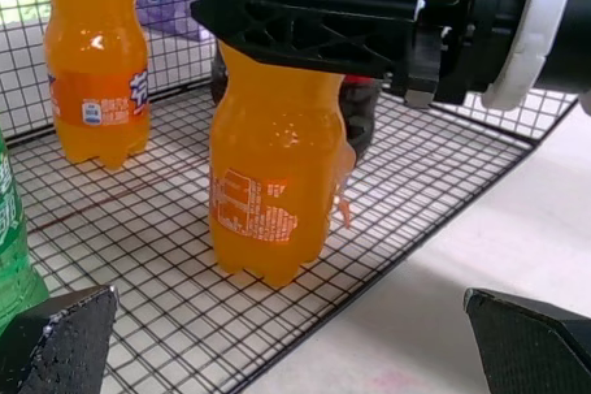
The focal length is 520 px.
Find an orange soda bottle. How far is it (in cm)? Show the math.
Location: (96, 48)
Endpoints: (47, 60), (145, 54)
Size in the image = √((145 - 47)² + (60 - 54)²) = 98 px
True size ≈ 5.8 cm
Distance from the camera = focal length · true size / size in the image = 520 · 5.8 / 98 = 30.8 cm
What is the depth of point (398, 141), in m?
0.40
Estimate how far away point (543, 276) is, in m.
0.28
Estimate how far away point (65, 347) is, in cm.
7.6
